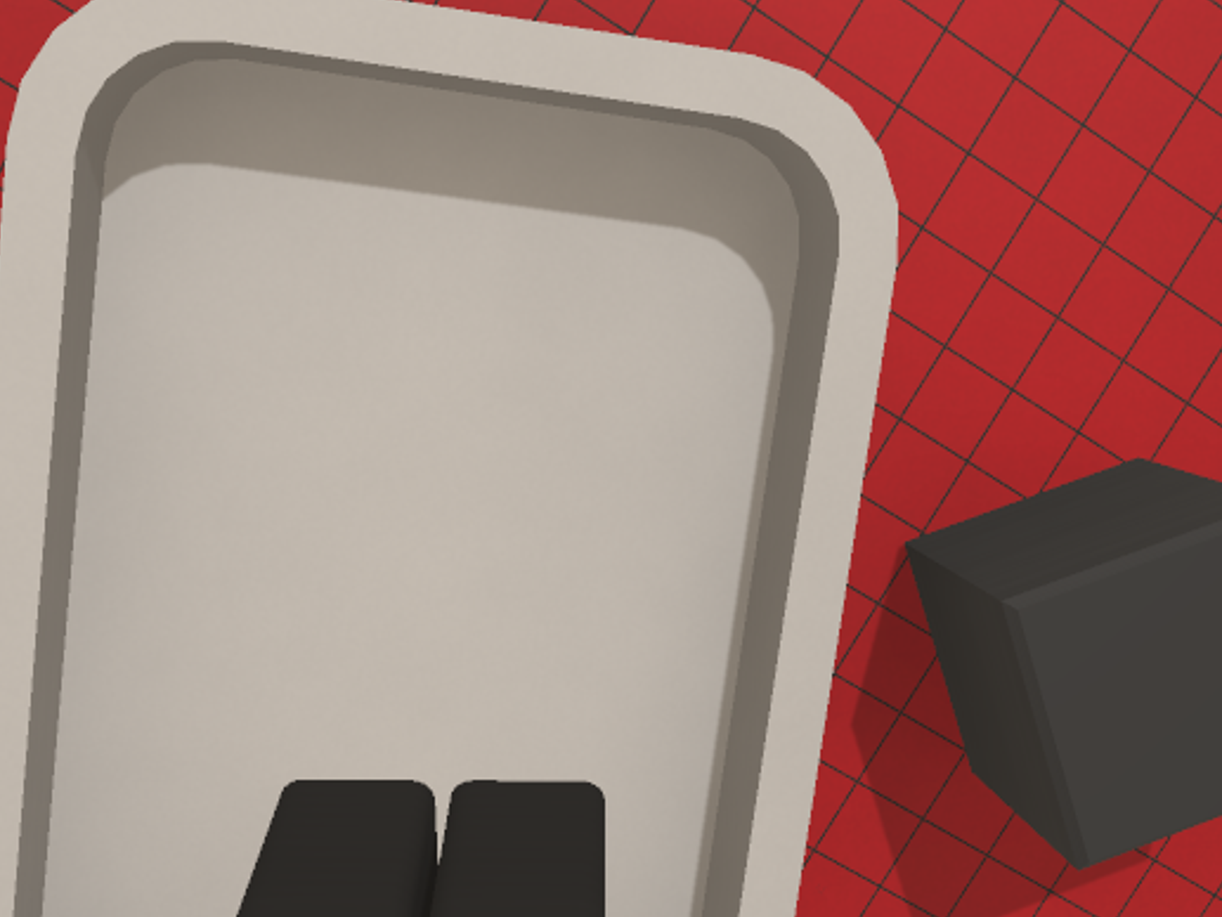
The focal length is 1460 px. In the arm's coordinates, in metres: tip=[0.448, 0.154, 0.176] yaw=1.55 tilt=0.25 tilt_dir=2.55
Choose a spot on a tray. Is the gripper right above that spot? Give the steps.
Tray: at (405, 473)
Where the gripper would land: (420, 547)
Offset right in the image ≈ -0.002 m
Offset up in the image ≈ 0.009 m
Image right, in the arm's axes = (cos(yaw), sin(yaw)) = (cos(1.55), sin(1.55)) = (0.021, 1.000)
Image up, in the arm's axes = (-sin(yaw), cos(yaw)) = (-1.000, 0.021)
Move = offset right × image right + offset up × image up = -0.002 × (0.021, 1.000) + 0.009 × (-1.000, 0.021) = (-0.009, -0.002) m
Goal = tip + move = (0.448, 0.154) + (-0.009, -0.002) = (0.439, 0.152) m
Length of the move = √((-0.009)² + (-0.002)²) = 0.009 m
Lined up (within 0.02 m)? 0.009 < 0.02, so yes
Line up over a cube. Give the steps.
Cube: at (1128, 655)
Where the gripper would land: (420, 547)
Offset right in the image ≈ 0.079 m
Offset up in the image ≈ -0.008 m
Image right, in the arm's axes = (cos(yaw), sin(yaw)) = (cos(1.55), sin(1.55)) = (0.021, 1.000)
Image up, in the arm's axes = (-sin(yaw), cos(yaw)) = (-1.000, 0.021)
Move = offset right × image right + offset up × image up = 0.079 × (0.021, 1.000) + (-0.008) × (-1.000, 0.021) = (0.010, 0.079) m
Goal = tip + move = (0.448, 0.154) + (0.010, 0.079) = (0.458, 0.233) m
Length of the move = √(0.010² + 0.079²) = 0.080 m
Lined up already (within 0.02 m)? 0.080 ≥ 0.02, so no
